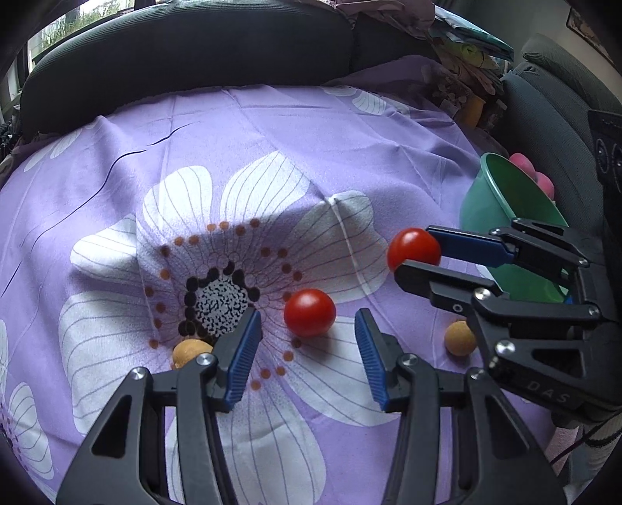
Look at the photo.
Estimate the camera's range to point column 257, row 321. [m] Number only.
0.112
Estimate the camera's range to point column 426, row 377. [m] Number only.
0.062
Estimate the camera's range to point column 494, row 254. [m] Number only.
0.106
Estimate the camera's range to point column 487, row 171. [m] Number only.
0.158
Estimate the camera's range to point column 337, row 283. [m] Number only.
0.154
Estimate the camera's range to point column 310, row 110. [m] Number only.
0.298
